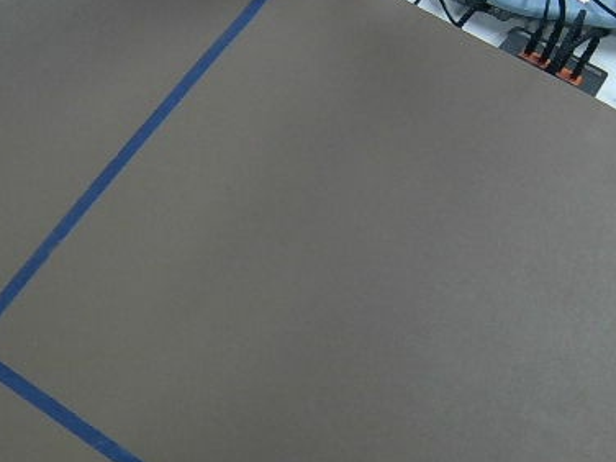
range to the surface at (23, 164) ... 52.2 centimeters
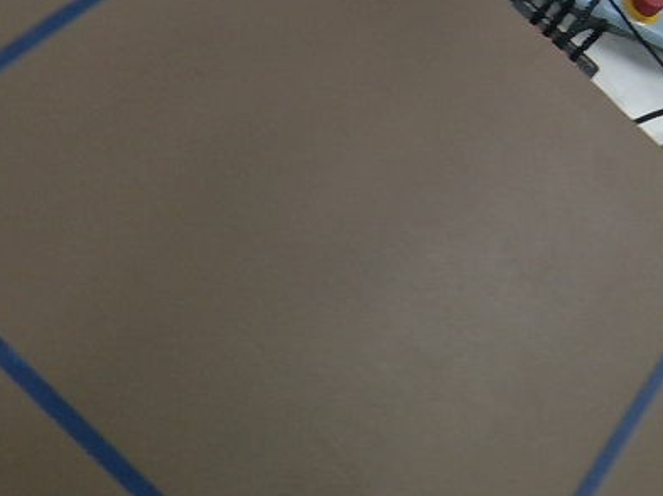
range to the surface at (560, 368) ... 46.3 centimeters
